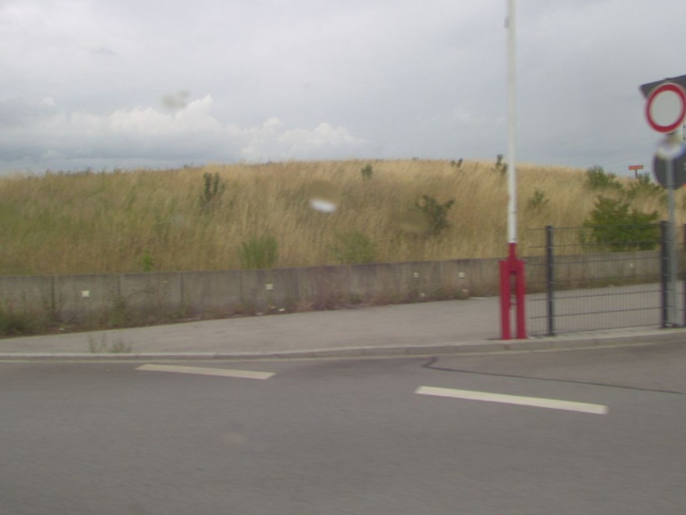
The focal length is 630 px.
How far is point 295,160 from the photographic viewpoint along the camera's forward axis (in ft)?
87.1

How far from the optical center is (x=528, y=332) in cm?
782

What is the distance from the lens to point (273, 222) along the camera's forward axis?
15.4 m

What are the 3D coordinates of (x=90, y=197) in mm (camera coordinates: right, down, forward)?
(-6611, -1510, 16272)

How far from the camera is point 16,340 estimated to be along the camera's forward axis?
818 cm

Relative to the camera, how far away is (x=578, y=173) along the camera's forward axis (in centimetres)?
3766

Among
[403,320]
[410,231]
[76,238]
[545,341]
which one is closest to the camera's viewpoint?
[545,341]

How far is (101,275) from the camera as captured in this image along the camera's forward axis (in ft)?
33.6

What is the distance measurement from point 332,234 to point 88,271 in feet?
20.4

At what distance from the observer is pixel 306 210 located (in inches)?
709

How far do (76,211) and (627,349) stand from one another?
12.2 meters

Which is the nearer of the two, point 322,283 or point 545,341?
point 545,341

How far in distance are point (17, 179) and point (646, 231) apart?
17931 mm

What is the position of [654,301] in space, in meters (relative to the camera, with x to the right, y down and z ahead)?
(5.48, 0.74, 11.31)

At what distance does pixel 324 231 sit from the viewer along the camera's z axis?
16.6m

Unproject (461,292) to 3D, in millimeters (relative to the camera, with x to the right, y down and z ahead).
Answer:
(2266, 647, 12227)

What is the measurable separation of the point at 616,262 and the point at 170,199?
10.6 m

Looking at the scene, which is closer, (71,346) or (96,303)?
(71,346)

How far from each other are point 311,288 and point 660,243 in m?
11.3

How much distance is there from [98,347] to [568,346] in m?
5.44

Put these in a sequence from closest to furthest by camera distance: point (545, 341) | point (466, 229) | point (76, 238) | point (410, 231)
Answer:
point (545, 341), point (76, 238), point (410, 231), point (466, 229)

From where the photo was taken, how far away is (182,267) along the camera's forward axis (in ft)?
40.7
